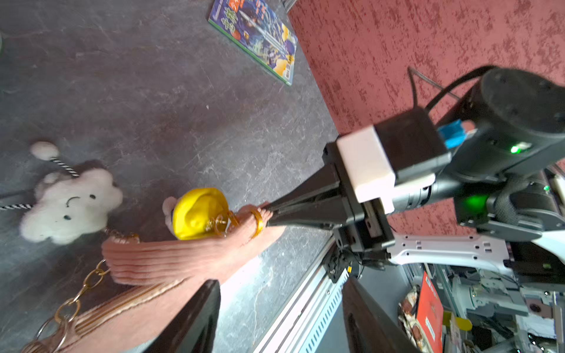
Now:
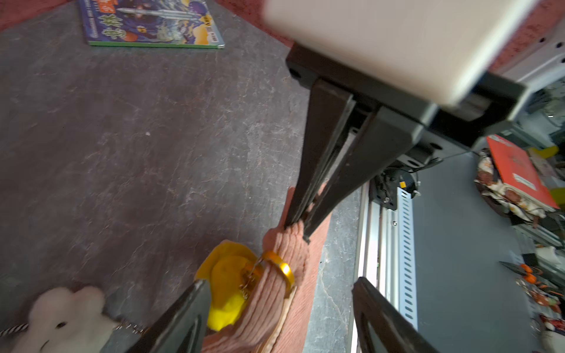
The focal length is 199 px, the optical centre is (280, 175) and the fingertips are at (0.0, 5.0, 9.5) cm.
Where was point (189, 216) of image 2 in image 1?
[199, 184]
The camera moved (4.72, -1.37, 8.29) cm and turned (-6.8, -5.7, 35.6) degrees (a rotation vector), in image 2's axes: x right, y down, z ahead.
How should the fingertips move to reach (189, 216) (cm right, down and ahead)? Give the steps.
Match in image 1: (199, 184)
Lens distortion: small
With the camera's turn undone = (199, 184) rotated by (6.8, 5.7, -35.6) degrees = (233, 200)
Parallax in x = 233 − 189 = 44 px
Pixels from centre = 233 − 280 = -47 px
Depth = (focal length × move right − pixels from centre × move ahead) ÷ parallax = (199 × 4.72 − (-47) × 8.29) ÷ 44 = (939.28 − (-389.63)) ÷ 44 = 1328.91 ÷ 44 = 30.2 cm
Right of the camera ≈ -13.7 cm
Down from the camera ≈ 5.9 cm
From the fingertips = (right, down, depth) − fingertips = (-13.7, 5.9, 30.2) − (0.0, 5.0, 9.5) = (-13.7, 0.9, 20.7) cm
Between the fingers? no
